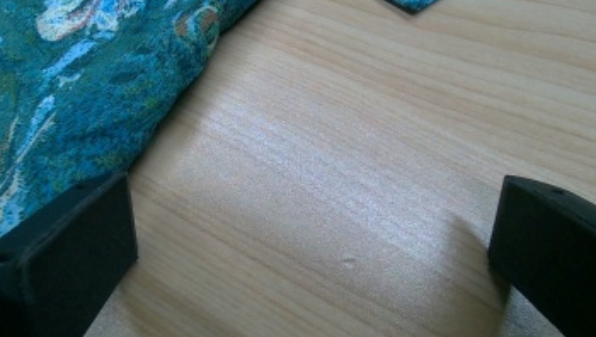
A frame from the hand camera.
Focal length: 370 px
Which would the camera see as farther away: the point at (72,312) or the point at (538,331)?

point at (538,331)

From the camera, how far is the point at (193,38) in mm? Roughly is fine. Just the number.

105

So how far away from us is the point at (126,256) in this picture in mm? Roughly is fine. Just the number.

80

